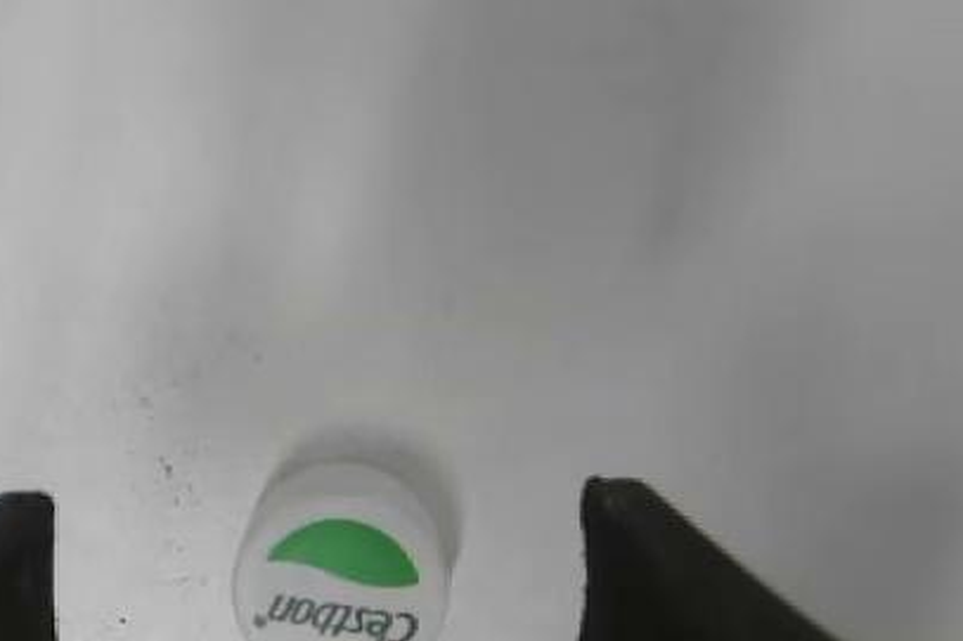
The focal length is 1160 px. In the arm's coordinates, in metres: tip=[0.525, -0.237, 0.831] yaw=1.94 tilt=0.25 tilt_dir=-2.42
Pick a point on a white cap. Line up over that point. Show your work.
White cap: pixel (341, 573)
Spot straight below the gripper: (343, 436)
Gap right in the picture ~ 0.000 m
Gap up in the picture ~ -0.016 m
Picture right, in the arm's axes = (cos(yaw), sin(yaw)) = (cos(1.94), sin(1.94)) = (-0.361, 0.933)
Picture up, in the arm's axes = (-sin(yaw), cos(yaw)) = (-0.933, -0.361)
Move = gap right * picture right + gap up * picture up = 0.000 * (-0.361, 0.933) + (-0.016) * (-0.933, -0.361) = (0.015, 0.006) m
Target = tip + move = (0.525, -0.237) + (0.015, 0.006) = (0.540, -0.231) m
Length of the move = sqrt(0.015**2 + 0.006**2) = 0.016 m
Already lined up (within 0.02 m)? 0.016 < 0.02, so yes
